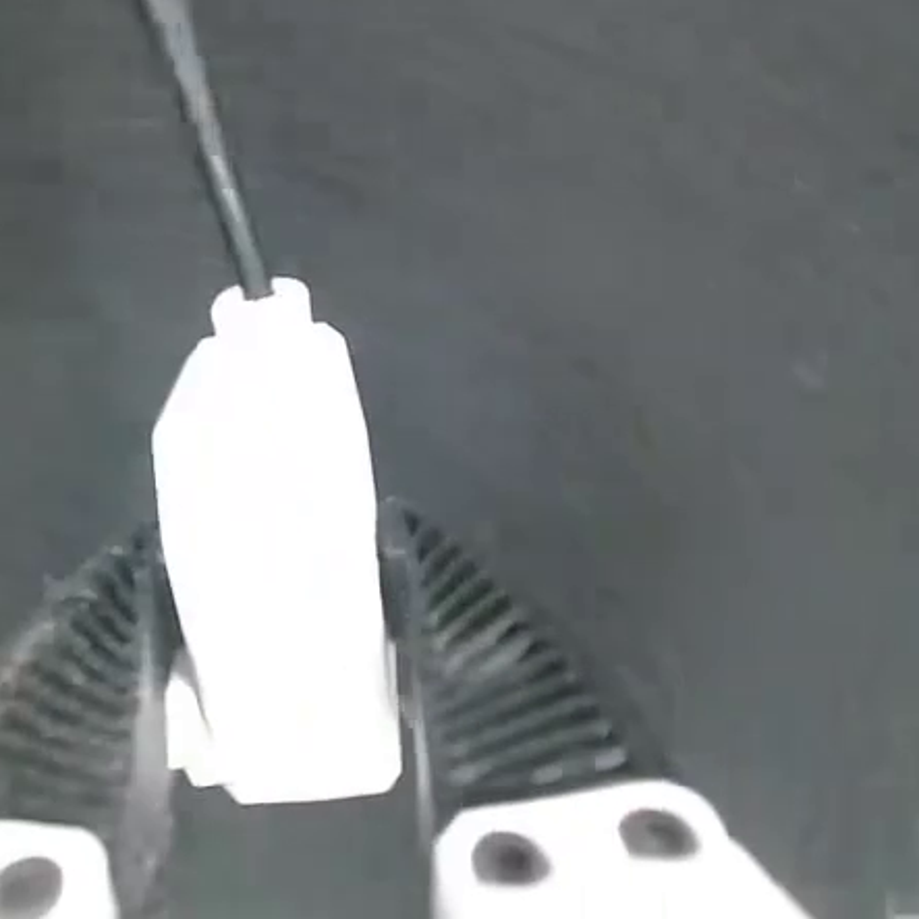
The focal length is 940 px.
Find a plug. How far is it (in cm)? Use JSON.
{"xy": [264, 525], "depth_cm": 11.0}
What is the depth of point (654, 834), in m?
0.08
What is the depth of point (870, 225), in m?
0.16
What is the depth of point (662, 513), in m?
0.17
